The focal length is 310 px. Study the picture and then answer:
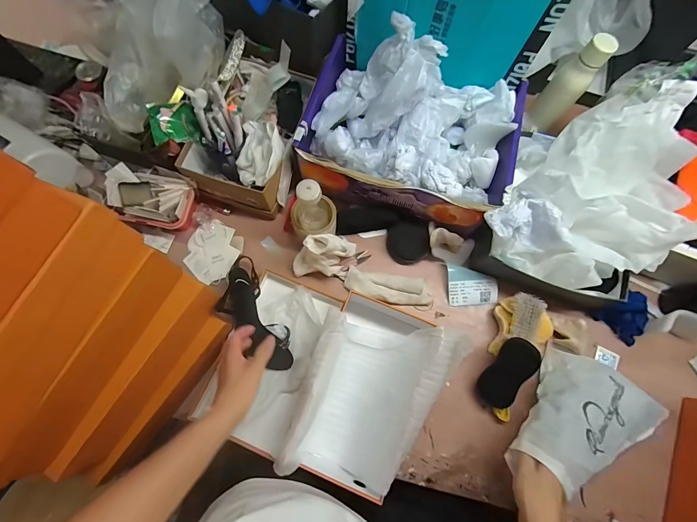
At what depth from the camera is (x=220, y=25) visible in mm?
655

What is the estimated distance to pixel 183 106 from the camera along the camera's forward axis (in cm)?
60.6

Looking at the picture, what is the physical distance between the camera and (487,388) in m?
0.590

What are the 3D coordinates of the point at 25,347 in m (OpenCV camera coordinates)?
(-0.296, 0.079, 0.287)

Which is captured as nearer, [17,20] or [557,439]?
[557,439]

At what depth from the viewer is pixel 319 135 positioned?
23.37 inches

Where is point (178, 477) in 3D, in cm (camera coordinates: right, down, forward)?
(-19.4, 24.8, 35.8)

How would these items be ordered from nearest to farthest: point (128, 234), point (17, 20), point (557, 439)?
point (128, 234)
point (557, 439)
point (17, 20)

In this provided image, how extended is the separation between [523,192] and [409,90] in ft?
0.897

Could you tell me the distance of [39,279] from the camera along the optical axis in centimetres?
28.2

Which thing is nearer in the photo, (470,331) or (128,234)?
(128,234)

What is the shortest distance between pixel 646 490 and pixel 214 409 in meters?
0.782

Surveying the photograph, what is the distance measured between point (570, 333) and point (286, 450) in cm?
55.9

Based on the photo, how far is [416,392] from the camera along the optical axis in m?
0.500

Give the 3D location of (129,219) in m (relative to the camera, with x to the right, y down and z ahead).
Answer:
(-0.436, -0.084, 0.623)

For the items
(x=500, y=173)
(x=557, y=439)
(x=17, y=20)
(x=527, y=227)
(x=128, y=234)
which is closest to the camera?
(x=128, y=234)

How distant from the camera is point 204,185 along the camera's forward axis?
649 millimetres

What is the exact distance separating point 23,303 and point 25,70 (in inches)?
30.08

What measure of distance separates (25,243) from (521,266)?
666 millimetres

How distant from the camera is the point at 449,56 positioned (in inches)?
24.25

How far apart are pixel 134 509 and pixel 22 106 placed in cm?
86.8

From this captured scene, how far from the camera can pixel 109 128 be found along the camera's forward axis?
587mm

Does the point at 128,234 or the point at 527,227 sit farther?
the point at 527,227
